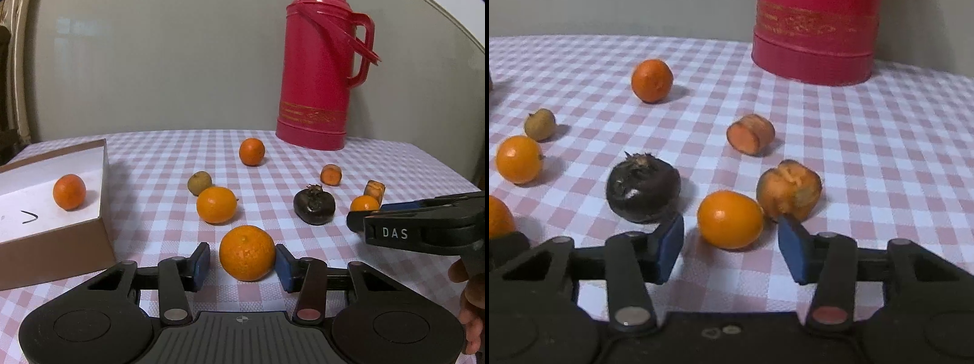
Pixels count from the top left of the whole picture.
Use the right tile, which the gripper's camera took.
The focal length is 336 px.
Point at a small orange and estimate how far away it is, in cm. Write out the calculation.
Location: (730, 218)
Edges: (697, 210), (762, 232)
Size in pixels = sqrt((762 - 697)**2 + (232 - 210)**2) = 69 px
True size ~ 3.4 cm
Distance from the camera = focal length * true size / size in pixels = 336 * 3.4 / 69 = 16.6 cm
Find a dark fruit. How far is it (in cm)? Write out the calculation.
Location: (642, 191)
Edges: (638, 223), (648, 153)
Size in pixels = sqrt((648 - 638)**2 + (223 - 153)**2) = 71 px
True size ~ 3.9 cm
Distance from the camera = focal length * true size / size in pixels = 336 * 3.9 / 71 = 18.5 cm
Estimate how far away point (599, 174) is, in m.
0.21
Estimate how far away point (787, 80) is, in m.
0.35
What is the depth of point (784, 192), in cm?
17.0
